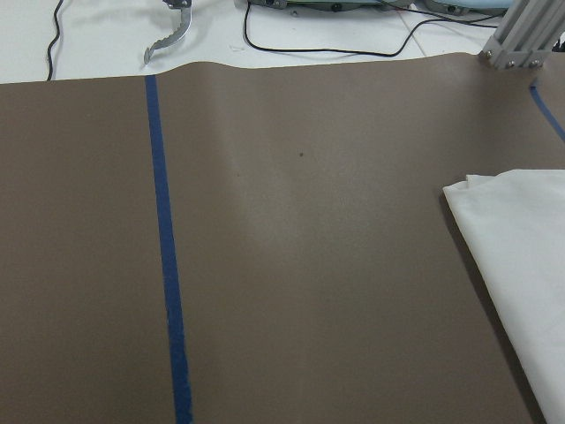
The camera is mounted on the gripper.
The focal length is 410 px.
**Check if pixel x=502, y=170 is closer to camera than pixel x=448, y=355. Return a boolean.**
False

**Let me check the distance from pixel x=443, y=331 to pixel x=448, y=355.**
16 millimetres

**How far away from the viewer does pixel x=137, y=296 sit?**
278 millimetres

